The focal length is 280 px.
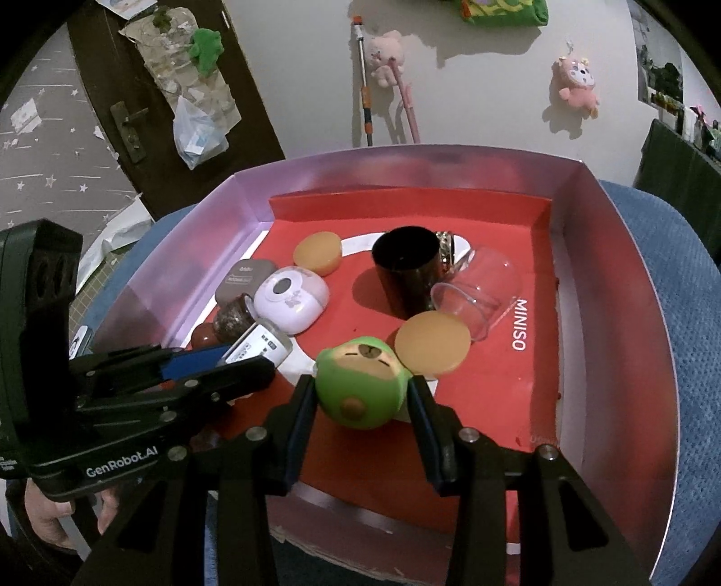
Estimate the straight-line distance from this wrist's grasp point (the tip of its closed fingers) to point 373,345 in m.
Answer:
0.03

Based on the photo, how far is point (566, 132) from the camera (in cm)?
71.7

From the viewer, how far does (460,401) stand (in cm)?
12.5

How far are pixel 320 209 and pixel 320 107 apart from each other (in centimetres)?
119.8

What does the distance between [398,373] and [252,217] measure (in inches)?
10.11

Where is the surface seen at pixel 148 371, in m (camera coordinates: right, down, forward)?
(-0.129, 0.035, 0.129)

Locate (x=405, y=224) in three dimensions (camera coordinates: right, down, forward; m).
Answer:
(0.036, -0.072, 0.215)

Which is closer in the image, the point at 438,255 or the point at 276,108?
the point at 438,255

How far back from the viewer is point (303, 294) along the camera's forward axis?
16.7 centimetres

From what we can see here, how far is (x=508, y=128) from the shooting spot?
83.4 centimetres

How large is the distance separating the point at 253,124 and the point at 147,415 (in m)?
1.44

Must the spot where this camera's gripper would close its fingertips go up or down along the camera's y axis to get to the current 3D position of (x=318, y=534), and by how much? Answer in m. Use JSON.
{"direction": "down", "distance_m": 0.048}

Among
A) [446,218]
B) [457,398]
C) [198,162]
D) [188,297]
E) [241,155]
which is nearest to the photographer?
[457,398]

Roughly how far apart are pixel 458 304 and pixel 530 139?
1203 mm

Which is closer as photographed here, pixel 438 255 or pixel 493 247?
pixel 438 255

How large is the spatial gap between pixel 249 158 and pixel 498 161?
130.4cm

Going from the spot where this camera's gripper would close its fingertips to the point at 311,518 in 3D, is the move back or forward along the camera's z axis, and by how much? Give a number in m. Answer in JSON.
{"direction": "back", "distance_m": 0.034}

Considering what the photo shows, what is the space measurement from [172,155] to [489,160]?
1084 mm

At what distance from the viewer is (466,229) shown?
194 millimetres

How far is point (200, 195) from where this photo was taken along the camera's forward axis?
2.938ft

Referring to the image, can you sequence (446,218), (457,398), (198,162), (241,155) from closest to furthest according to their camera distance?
(457,398)
(446,218)
(198,162)
(241,155)

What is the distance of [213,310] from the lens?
0.712ft

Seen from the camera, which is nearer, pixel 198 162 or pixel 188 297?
pixel 188 297

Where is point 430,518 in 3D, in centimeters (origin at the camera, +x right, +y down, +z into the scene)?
(3.0, 9.0, 9.3)

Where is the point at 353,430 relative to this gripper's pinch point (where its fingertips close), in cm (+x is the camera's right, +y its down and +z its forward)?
(-0.5, 2.2, 0.1)

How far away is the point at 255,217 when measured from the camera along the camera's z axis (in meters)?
0.28

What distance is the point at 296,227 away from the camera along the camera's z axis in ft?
0.84
